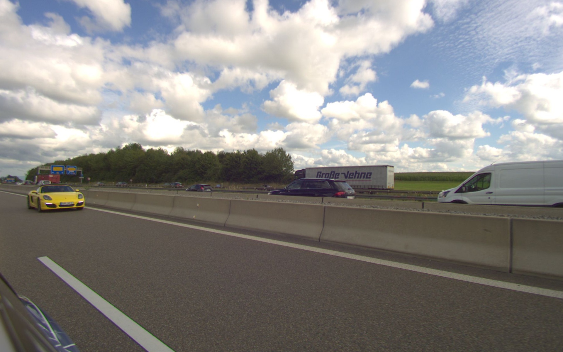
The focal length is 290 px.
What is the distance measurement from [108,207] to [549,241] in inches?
680

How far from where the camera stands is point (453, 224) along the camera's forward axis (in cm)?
518

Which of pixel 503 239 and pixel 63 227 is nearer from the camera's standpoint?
pixel 503 239

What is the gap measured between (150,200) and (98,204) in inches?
240

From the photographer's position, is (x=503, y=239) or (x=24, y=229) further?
(x=24, y=229)

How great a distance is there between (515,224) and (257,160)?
64.6 meters

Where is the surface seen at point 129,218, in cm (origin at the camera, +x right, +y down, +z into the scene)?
(-567, 164, 1123)

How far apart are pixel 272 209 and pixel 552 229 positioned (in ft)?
18.4

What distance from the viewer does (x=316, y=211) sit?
706cm

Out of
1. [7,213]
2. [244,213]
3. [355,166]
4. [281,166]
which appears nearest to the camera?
[244,213]

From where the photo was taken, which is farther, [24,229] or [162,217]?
[162,217]

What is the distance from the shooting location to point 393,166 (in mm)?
38770

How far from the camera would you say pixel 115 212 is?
1383 centimetres

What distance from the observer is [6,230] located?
29.0ft

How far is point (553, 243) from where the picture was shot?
4.28 m

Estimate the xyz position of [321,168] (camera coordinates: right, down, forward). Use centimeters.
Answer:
(707, -106, 4635)

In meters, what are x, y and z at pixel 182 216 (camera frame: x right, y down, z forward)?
(-3.46, 1.47, 10.66)

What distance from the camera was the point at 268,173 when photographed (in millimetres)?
65554

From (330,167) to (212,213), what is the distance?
37.1 m

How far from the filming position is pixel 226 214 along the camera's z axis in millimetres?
9273

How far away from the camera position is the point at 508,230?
15.4 ft

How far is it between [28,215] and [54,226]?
15.7 feet

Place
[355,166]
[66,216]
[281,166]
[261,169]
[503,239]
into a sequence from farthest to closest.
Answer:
[261,169], [281,166], [355,166], [66,216], [503,239]
